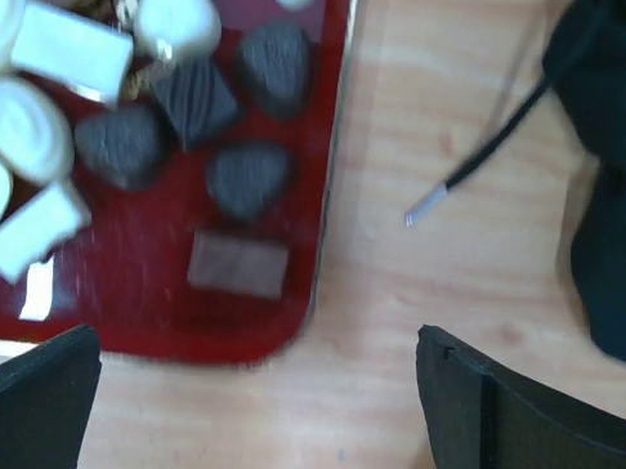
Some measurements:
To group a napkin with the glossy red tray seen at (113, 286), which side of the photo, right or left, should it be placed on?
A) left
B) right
A
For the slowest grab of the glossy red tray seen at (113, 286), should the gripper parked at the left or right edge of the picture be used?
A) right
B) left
A
